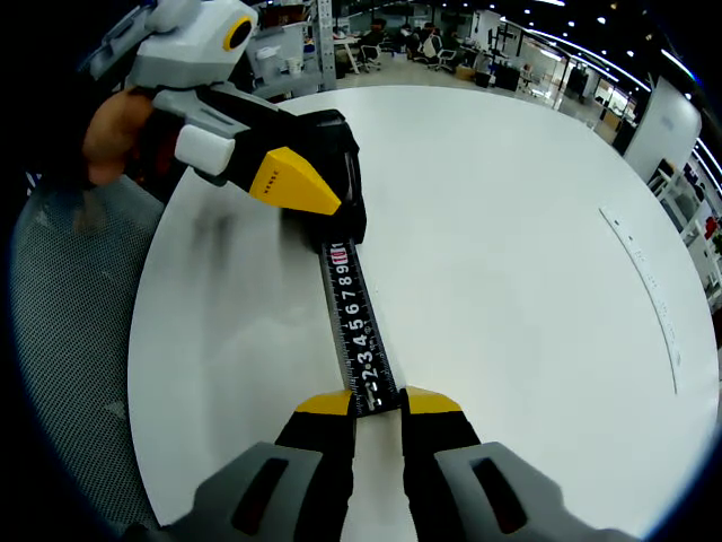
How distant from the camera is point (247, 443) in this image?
0.351 feet

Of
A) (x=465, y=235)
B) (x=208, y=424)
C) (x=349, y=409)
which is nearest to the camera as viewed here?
(x=349, y=409)

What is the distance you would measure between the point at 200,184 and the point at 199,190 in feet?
0.048

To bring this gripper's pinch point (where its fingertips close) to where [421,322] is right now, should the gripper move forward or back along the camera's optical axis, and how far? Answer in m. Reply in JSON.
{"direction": "forward", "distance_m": 0.022}

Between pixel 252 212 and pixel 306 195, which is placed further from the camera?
pixel 252 212

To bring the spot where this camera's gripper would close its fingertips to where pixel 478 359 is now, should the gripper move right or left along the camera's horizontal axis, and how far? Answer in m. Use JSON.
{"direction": "right", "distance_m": 0.064}

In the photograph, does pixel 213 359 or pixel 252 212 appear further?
pixel 252 212

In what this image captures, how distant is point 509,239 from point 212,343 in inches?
9.79

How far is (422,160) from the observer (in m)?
0.236

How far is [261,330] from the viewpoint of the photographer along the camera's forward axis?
0.477ft

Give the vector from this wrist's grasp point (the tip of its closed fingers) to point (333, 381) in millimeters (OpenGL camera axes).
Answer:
(-25, 2, -4)

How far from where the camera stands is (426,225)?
0.187 meters

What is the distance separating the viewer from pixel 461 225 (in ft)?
0.616

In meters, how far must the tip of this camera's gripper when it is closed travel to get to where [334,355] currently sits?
0.032

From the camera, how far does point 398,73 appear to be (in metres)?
2.939

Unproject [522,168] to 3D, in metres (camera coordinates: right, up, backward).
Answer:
(0.198, 0.141, -0.241)

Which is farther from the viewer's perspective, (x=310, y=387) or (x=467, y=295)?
(x=467, y=295)

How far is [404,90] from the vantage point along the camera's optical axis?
0.385 m

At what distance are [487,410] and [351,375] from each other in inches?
3.40

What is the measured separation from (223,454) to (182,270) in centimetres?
16.1

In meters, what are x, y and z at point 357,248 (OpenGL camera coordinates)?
(-0.010, 0.021, -0.176)

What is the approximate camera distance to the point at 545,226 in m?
0.190

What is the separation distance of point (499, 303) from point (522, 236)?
0.256 feet

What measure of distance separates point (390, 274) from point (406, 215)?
60 mm

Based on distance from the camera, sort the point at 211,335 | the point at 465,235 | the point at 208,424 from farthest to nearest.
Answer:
the point at 465,235, the point at 211,335, the point at 208,424

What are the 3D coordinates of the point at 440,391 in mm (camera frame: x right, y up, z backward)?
(41, -66, -125)

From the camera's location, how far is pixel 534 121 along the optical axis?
14.22 inches
